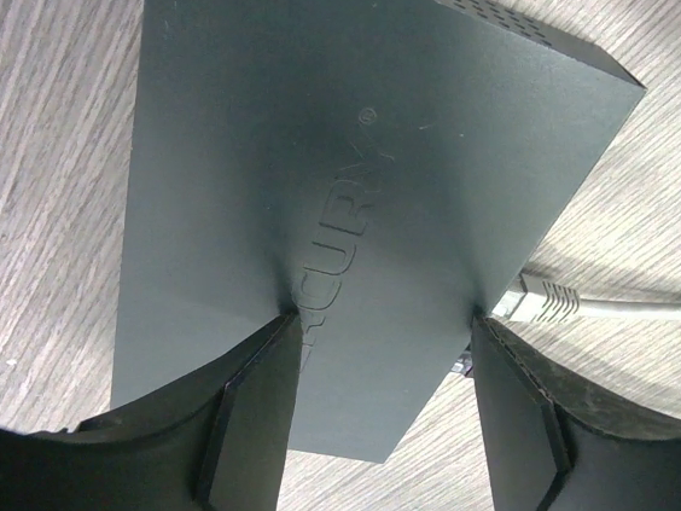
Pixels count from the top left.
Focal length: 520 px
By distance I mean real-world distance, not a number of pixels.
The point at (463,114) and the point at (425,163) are 1.4cm apart.
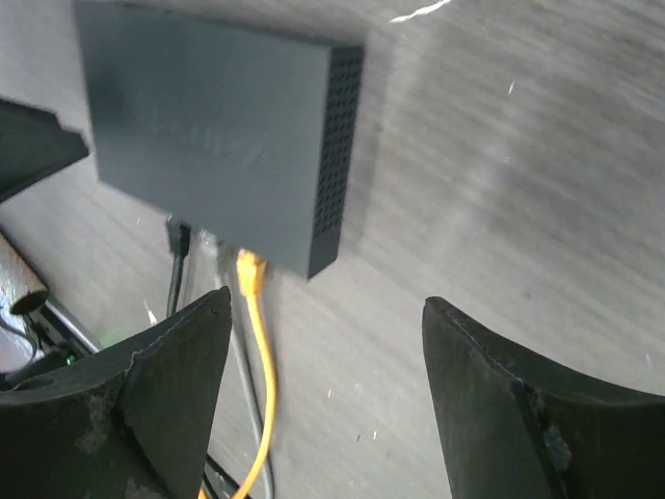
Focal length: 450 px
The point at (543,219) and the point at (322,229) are 9.0cm apart.
